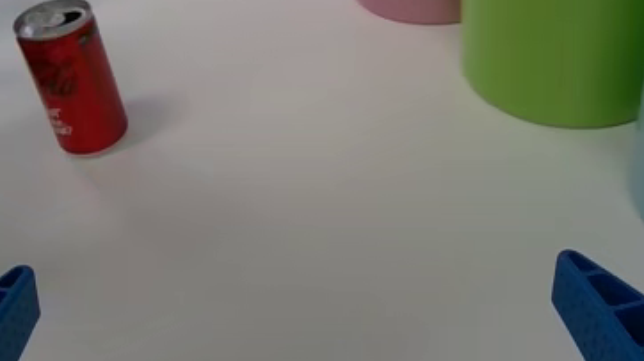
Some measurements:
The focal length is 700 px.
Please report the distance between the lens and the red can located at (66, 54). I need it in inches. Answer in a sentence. The z-distance from the camera to the red can located at (66, 54) is 17.6 in.
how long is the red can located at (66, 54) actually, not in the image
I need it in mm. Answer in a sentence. A ruler laid along the red can located at (66, 54) would read about 109 mm.
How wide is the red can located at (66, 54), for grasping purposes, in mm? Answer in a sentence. The true width of the red can located at (66, 54) is 50 mm.
